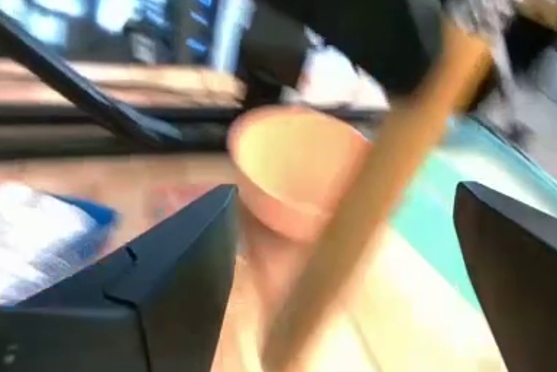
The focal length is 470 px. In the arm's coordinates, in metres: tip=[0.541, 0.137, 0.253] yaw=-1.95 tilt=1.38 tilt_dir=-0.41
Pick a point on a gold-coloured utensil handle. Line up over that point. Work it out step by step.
Gold-coloured utensil handle: at (373, 197)
Where the gripper would land: (359, 208)
Error right in the image ≈ -0.002 m
Error up in the image ≈ -0.012 m (as if seen from straight overhead; perspective puts the point's pixel above the landing spot)
Image right, in the arm's axes = (cos(yaw), sin(yaw)) = (cos(-1.95), sin(-1.95)) = (-0.370, -0.929)
Image up, in the arm's axes = (-sin(yaw), cos(yaw)) = (0.929, -0.370)
Move = error right × image right + error up × image up = -0.002 × (-0.370, -0.929) + (-0.012) × (0.929, -0.370) = (-0.010, 0.006) m
Target = tip + move = (0.541, 0.137) + (-0.010, 0.006) = (0.531, 0.143) m
Distance to move = √((-0.010)² + 0.006²) = 0.012 m
Lined up already (within 0.02 m)? 0.012 < 0.02, so yes
